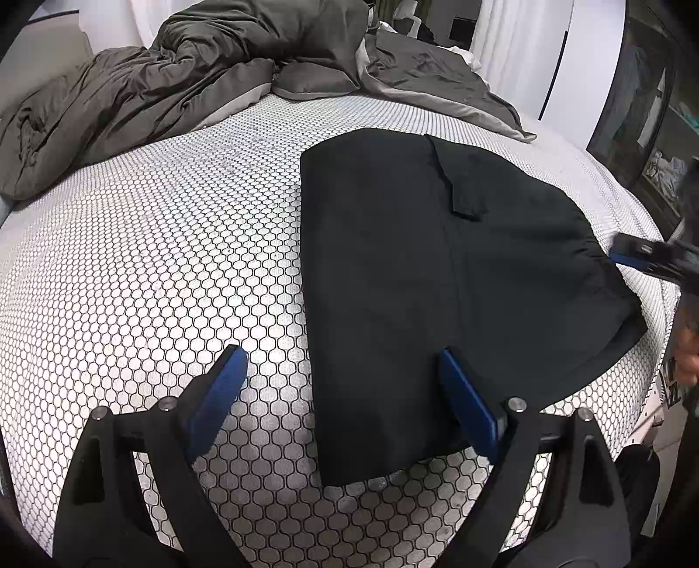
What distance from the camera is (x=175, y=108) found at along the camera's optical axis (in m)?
0.377

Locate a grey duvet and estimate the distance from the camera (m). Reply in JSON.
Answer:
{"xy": [175, 79], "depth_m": 0.363}

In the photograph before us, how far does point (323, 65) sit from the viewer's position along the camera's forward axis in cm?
52.8

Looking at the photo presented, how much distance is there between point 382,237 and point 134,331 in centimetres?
20.1

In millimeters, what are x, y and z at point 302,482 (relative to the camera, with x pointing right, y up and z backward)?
(-21, -113, -121)

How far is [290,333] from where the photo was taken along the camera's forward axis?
0.179 m

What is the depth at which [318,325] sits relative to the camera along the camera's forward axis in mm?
148

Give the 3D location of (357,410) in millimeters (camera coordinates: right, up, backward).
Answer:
(9, -64, -124)

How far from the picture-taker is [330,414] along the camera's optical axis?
0.408 ft

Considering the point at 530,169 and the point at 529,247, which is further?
the point at 530,169

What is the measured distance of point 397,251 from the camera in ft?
0.575

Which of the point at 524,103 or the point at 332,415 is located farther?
the point at 524,103

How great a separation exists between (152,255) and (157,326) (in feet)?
0.269

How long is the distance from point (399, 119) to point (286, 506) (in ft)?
1.969

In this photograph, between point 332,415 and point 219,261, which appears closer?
point 332,415

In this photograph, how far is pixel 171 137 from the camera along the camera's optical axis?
1.293 feet

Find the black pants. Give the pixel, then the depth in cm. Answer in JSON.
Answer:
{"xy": [415, 262], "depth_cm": 17.3}

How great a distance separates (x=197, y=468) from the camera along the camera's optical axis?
116mm

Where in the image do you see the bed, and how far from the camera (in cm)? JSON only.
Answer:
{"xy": [153, 262], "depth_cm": 20.7}

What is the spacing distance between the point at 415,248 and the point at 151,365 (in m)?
0.203
